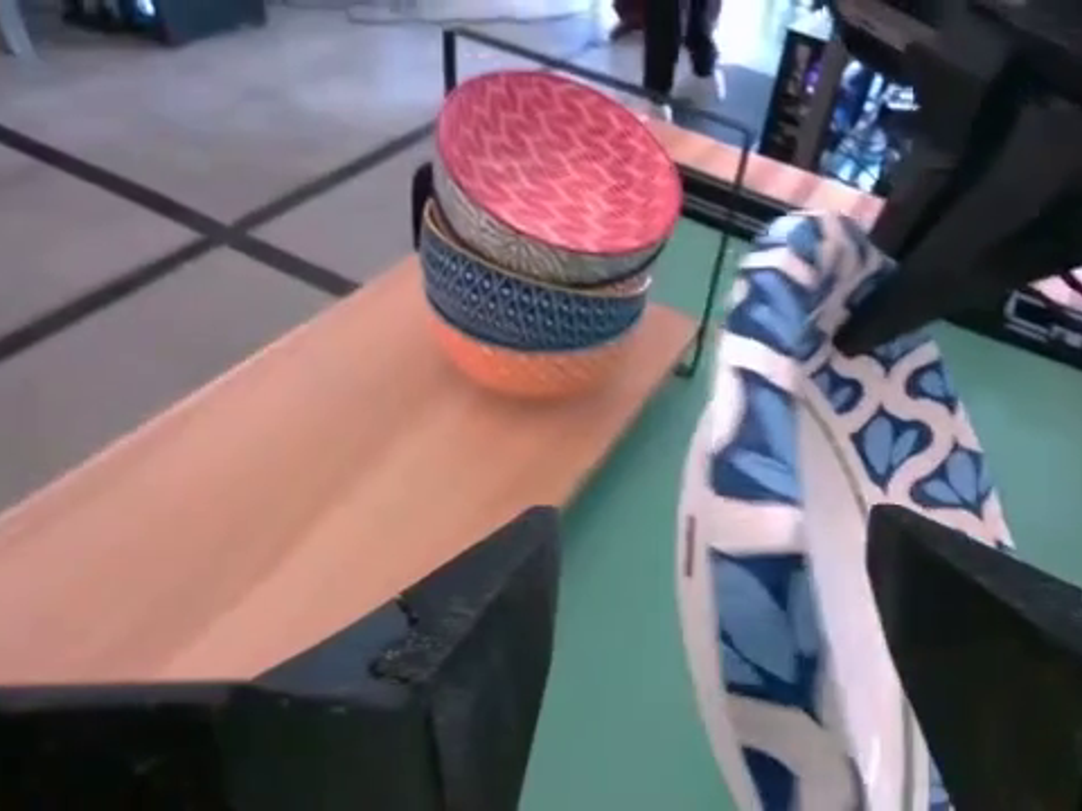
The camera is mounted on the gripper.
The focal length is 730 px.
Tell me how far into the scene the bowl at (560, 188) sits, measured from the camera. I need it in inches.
14.4 inches
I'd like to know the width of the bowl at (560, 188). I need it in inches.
4.7 inches
